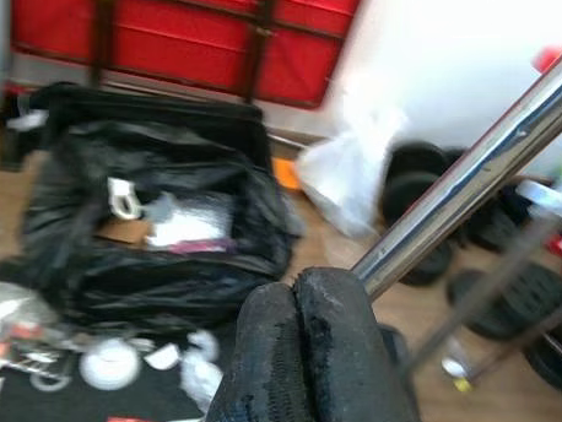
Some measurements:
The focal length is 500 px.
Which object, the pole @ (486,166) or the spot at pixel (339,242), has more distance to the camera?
The spot at pixel (339,242).

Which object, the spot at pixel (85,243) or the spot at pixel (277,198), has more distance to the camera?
The spot at pixel (277,198).

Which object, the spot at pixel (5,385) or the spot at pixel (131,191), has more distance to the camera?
The spot at pixel (131,191).

